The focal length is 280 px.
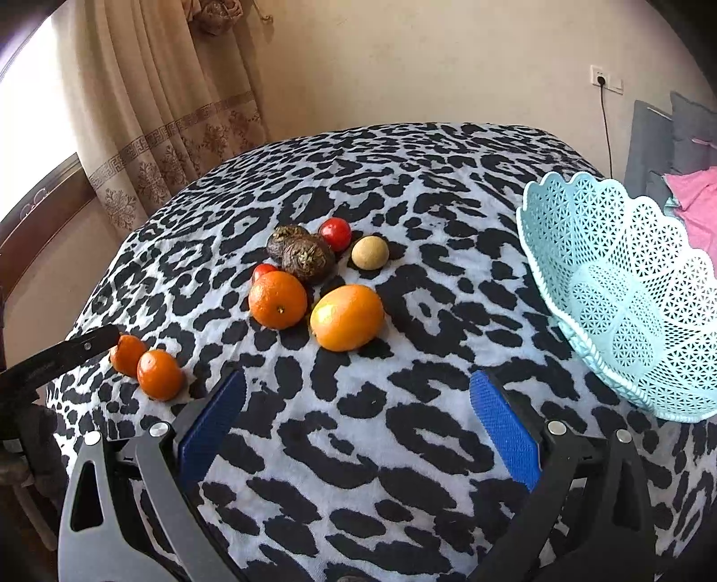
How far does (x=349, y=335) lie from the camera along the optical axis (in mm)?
153

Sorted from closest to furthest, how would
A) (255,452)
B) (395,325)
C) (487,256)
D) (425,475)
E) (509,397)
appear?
(509,397), (425,475), (255,452), (395,325), (487,256)

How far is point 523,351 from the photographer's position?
5.57 inches

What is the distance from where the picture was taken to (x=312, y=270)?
0.203 metres

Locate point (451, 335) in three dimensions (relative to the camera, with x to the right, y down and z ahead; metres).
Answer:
(0.059, 0.026, 0.161)

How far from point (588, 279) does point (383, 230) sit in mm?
184

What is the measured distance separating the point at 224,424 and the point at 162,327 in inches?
7.50

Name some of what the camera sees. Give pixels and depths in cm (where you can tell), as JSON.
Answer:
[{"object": "empty light-blue lattice basket", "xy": [628, 287]}, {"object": "tan round fruit", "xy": [369, 252], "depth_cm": 20.2}, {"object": "curtain", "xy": [170, 103], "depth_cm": 57.4}, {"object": "leopard-print blanket", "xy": [358, 447], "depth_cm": 12.7}]

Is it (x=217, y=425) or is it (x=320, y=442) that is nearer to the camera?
(x=217, y=425)

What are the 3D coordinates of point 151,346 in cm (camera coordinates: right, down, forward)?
(-19.0, 4.9, 20.3)

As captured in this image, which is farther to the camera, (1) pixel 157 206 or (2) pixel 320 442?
(1) pixel 157 206

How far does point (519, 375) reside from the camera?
133 millimetres

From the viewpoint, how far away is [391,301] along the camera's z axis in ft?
0.619

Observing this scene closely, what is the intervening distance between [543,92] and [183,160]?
1353mm

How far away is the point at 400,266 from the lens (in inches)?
8.20

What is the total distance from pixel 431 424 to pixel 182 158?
964 millimetres

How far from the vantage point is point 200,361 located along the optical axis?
182mm

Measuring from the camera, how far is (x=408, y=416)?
134mm
